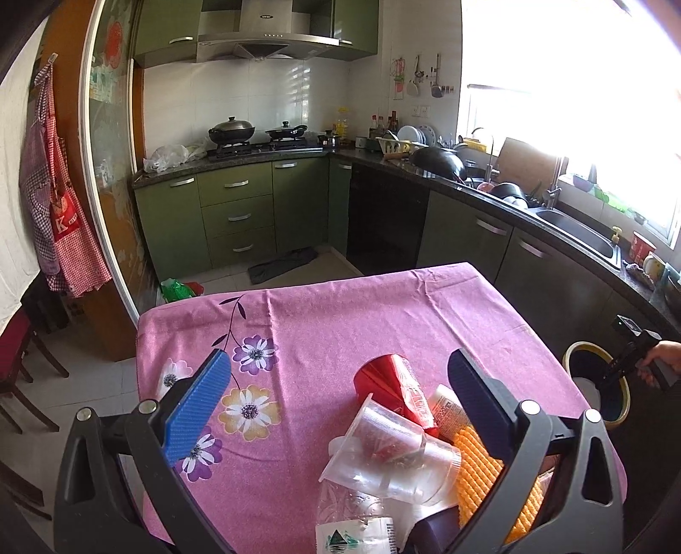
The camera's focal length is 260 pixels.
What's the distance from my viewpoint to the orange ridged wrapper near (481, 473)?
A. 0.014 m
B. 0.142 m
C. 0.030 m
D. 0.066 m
B
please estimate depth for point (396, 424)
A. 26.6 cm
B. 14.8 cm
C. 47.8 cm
B
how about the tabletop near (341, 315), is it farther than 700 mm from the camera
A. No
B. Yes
A
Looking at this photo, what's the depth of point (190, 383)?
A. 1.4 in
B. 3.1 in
B
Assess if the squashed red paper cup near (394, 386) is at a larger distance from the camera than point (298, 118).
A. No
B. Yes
A
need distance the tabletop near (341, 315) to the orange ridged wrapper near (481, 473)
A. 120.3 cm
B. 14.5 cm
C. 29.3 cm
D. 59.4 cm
C
